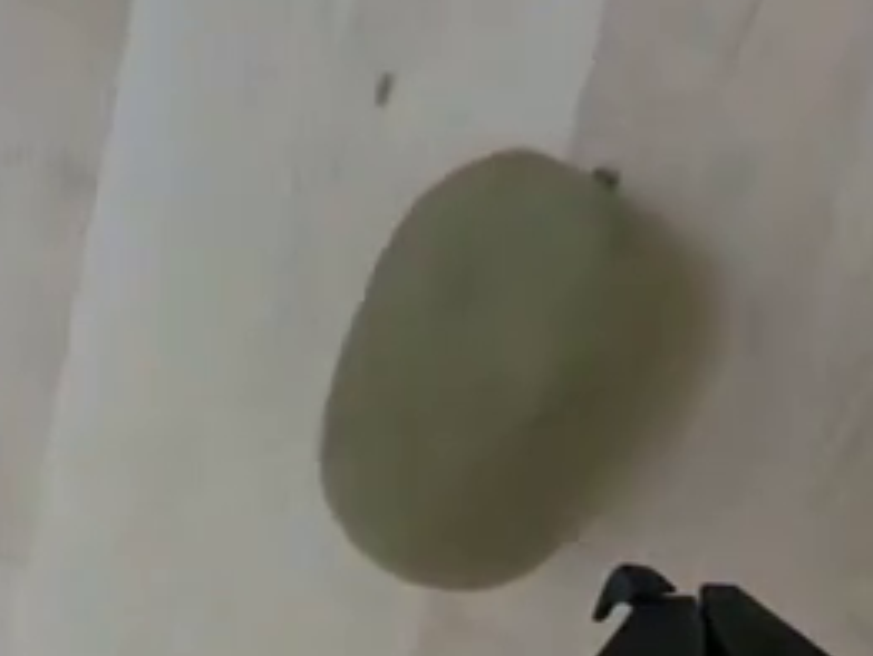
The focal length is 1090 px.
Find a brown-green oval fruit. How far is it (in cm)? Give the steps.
Position in the image: (516, 353)
Edge pixels: (361, 546), (622, 198)
Span in the image = sqrt((622 - 361)^2 + (546 - 198)^2) = 435 px
Physical span ≈ 6.5 cm
Depth = focal length * physical span / span in the image = 1090 * 6.5 / 435 = 16.3 cm
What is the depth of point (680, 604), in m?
0.099
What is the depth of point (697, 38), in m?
0.183
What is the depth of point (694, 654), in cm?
8.7
